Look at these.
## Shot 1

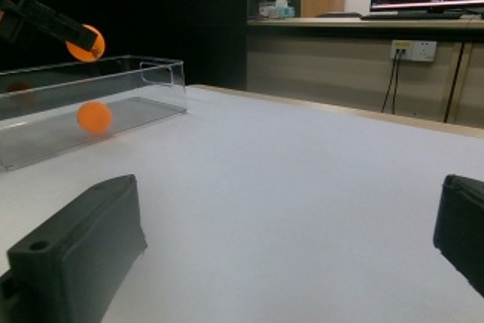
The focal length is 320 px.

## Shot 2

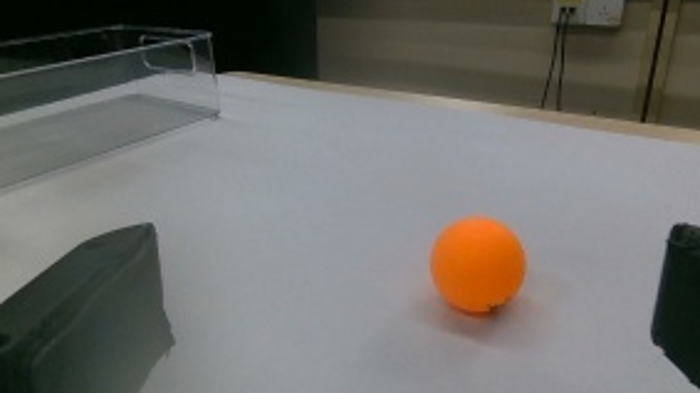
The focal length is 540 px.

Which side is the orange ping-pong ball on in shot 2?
right
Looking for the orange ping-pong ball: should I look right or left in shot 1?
left
